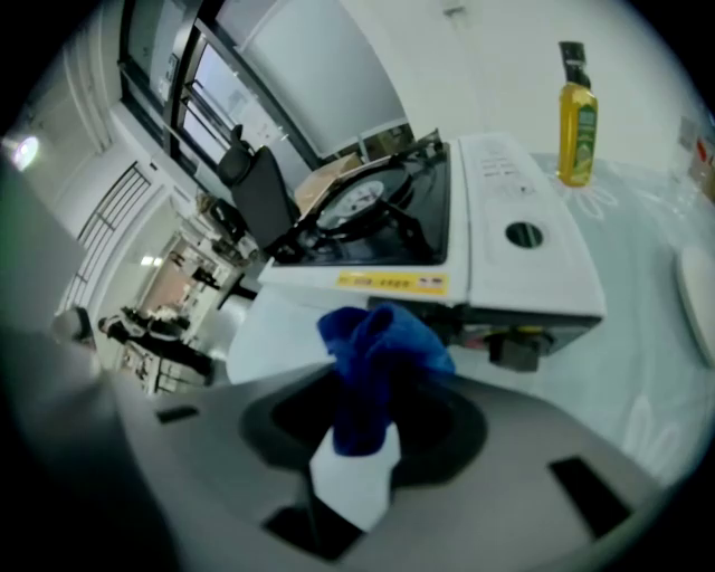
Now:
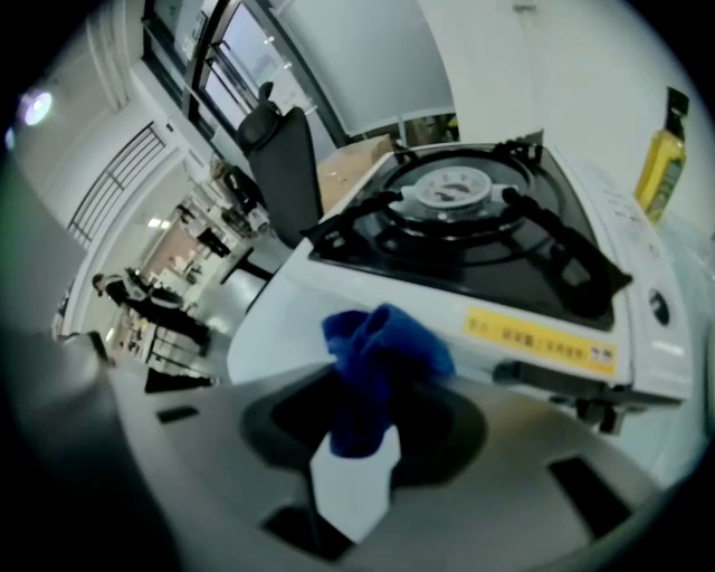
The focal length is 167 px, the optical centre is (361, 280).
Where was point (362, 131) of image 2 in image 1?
[332, 152]
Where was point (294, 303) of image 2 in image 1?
[274, 307]
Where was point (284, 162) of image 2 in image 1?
[261, 194]
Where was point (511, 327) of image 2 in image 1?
[359, 277]
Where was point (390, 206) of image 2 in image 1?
[317, 222]
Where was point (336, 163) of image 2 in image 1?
[311, 186]
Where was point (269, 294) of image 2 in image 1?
[257, 303]
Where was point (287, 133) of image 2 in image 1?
[259, 169]
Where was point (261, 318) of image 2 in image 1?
[251, 325]
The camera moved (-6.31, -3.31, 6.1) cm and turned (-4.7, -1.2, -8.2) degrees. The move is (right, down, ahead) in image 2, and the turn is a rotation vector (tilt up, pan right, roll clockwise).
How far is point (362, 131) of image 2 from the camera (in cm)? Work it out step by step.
Same point in image 1: (332, 152)
Lens distortion: too large to triangulate
Estimated depth ≈ 108.1 cm
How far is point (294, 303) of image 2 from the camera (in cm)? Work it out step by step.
Same point in image 1: (274, 307)
Lens distortion: small
With the camera's turn undone = (274, 307) rotated by (4.7, 1.2, 8.2) degrees = (277, 281)
Parallax in y = 281 - 303 = -22 px
Pixels from centre = 281 - 280 = 1 px
Depth = (focal length × move down - pixels from centre × move ahead) / parallax = (167 × (-3.31) - 1 × 6.1) / (-22) = (-552.77 - 6.1) / (-22) = -558.87 / (-22) = 25.4 cm
